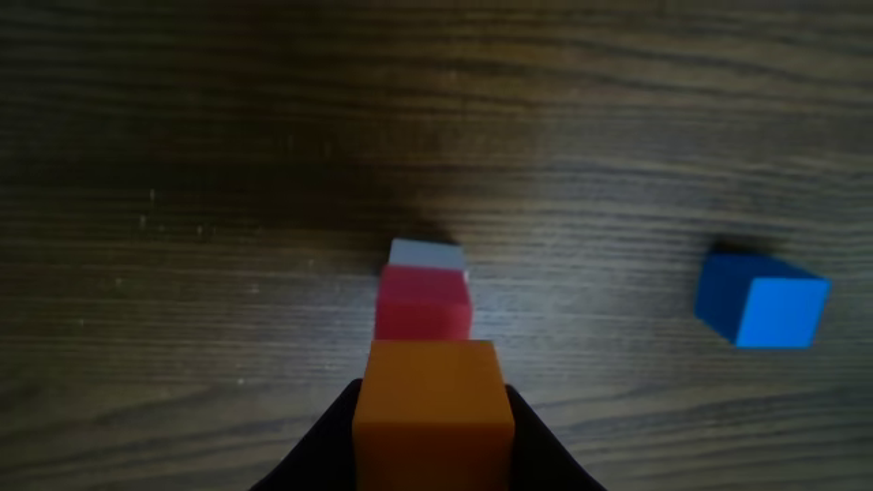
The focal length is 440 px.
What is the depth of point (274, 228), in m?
0.162
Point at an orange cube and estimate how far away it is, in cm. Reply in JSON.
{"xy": [434, 424], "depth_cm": 7.6}
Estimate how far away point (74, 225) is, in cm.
16.0
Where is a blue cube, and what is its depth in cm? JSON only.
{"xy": [761, 298], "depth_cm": 14.6}
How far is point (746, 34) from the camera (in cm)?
14.6
